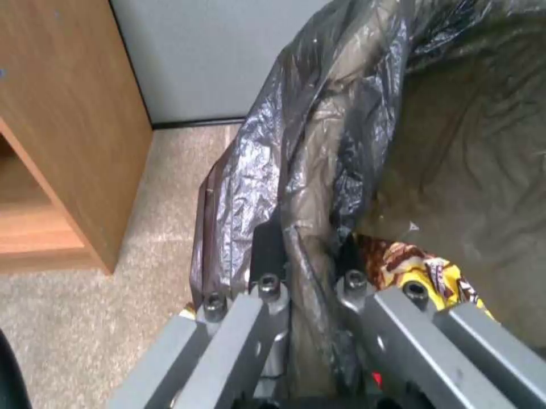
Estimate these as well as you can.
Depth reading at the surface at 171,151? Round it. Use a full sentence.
In camera coordinates, the surface at 171,151 has a depth of 27 inches.

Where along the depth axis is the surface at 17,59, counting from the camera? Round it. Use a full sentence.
The distance from the camera to the surface at 17,59 is 14 inches.

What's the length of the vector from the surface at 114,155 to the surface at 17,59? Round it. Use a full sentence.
The straight-line distance between the surface at 114,155 and the surface at 17,59 is 8 inches.

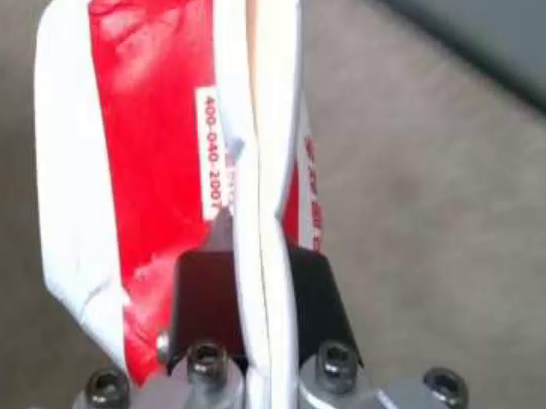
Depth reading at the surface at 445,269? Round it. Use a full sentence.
In camera coordinates, the surface at 445,269 has a depth of 16 inches.

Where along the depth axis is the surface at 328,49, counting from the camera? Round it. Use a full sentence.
The distance from the camera to the surface at 328,49 is 20 inches.

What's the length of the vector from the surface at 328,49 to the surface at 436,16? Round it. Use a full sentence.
The straight-line distance between the surface at 328,49 and the surface at 436,16 is 4 inches.

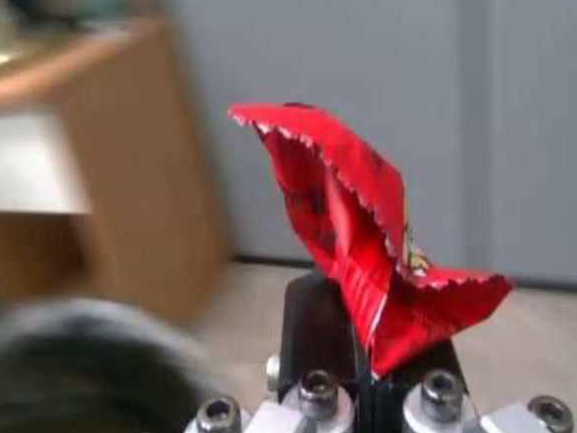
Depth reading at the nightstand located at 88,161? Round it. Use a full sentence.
In camera coordinates, the nightstand located at 88,161 has a depth of 32 inches.

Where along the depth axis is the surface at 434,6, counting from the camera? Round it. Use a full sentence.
The distance from the camera to the surface at 434,6 is 30 inches.

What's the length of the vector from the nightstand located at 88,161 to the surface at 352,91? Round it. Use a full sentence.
The straight-line distance between the nightstand located at 88,161 and the surface at 352,91 is 18 inches.

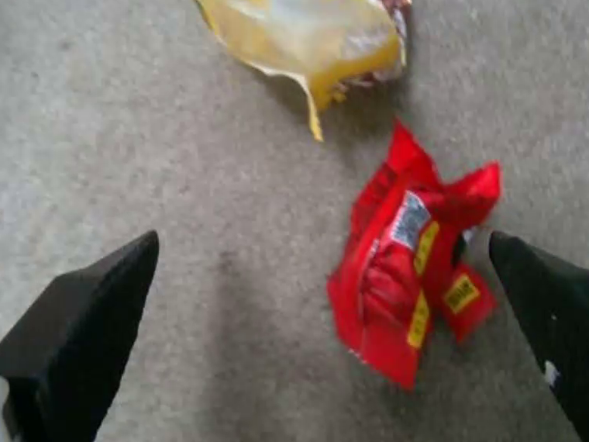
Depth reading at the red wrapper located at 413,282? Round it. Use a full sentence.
In camera coordinates, the red wrapper located at 413,282 has a depth of 5 inches.

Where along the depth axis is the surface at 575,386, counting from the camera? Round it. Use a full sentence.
The distance from the camera to the surface at 575,386 is 3 inches.

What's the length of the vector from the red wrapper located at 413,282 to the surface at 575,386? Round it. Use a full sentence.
The straight-line distance between the red wrapper located at 413,282 and the surface at 575,386 is 2 inches.

